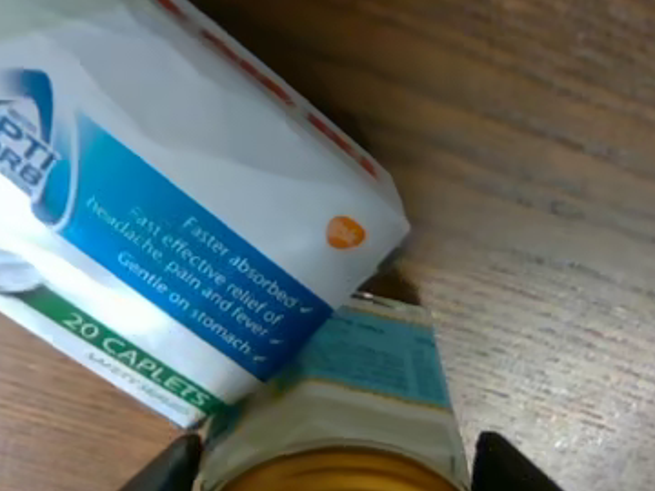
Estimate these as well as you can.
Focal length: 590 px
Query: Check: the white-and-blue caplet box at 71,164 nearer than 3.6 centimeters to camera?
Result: no
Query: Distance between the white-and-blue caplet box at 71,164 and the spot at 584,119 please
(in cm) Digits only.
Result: 7.8
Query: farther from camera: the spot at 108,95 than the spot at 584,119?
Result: no
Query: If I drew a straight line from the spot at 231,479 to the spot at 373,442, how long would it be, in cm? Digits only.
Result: 1.9
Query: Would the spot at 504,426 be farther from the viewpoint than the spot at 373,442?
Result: yes
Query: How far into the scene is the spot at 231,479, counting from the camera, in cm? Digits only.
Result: 7.5
